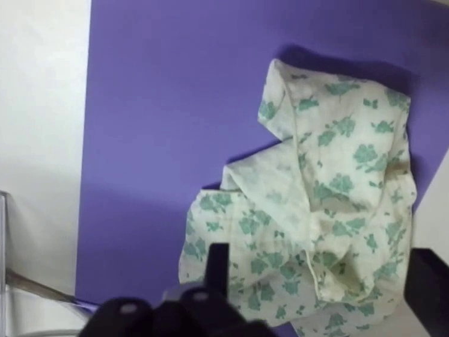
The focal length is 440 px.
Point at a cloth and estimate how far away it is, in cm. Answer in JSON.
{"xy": [346, 175], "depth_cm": 31.3}
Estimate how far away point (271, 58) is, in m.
0.289
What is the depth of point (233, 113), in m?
0.310
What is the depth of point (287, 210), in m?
0.324
